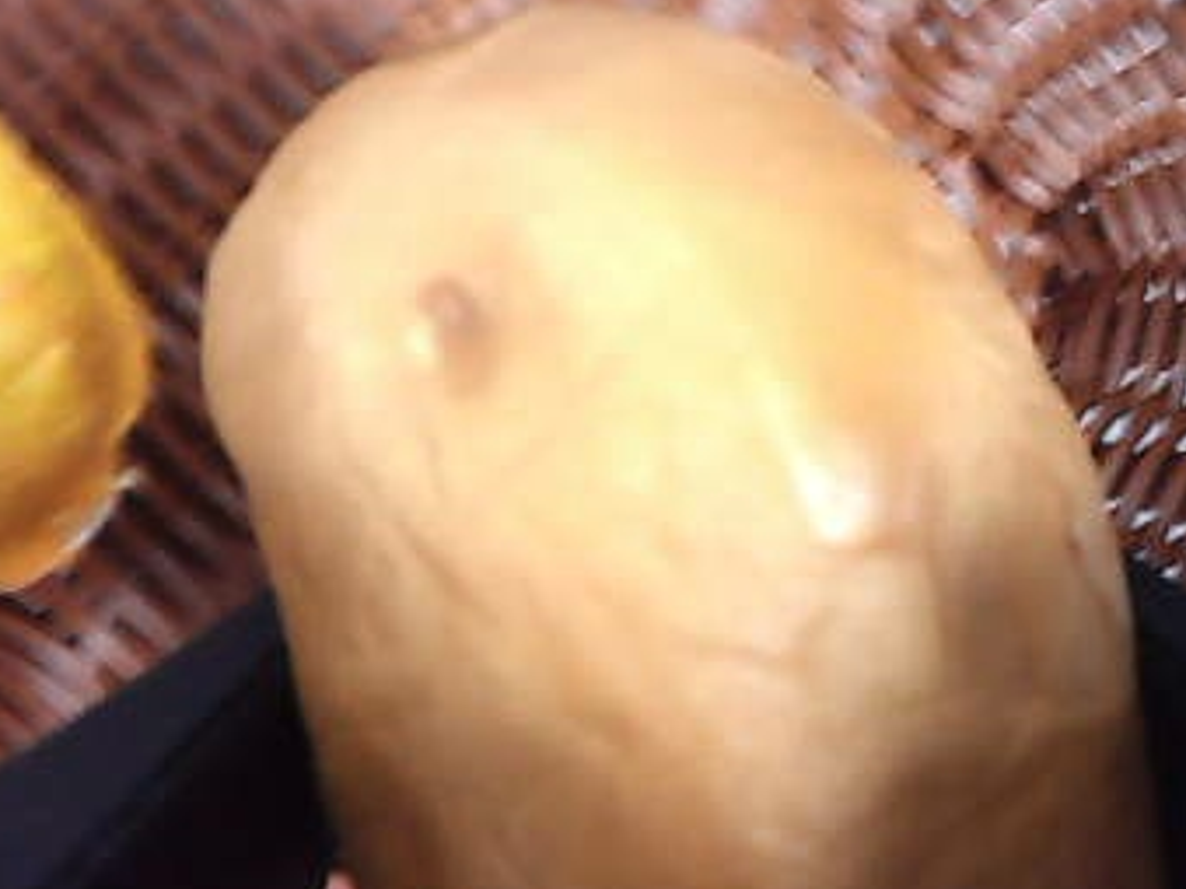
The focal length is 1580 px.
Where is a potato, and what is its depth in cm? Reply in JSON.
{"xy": [652, 435], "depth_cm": 10.1}
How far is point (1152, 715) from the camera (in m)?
0.129
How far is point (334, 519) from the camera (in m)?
0.108
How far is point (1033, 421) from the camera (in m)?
0.118
